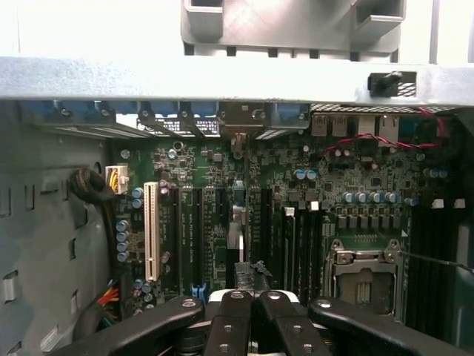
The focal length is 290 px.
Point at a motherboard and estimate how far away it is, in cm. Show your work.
Position in the image: (316, 202)
Edge pixels: (116, 216), (411, 218)
Size in pixels = √((411 − 116)² + (218 − 216)²) = 295 px
True size ≈ 27.4 cm
Distance from the camera = focal length × true size ÷ size in pixels = 290 × 27.4 ÷ 295 = 26.9 cm
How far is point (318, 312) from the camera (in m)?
0.097
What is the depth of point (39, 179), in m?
0.167
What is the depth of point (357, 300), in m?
0.275
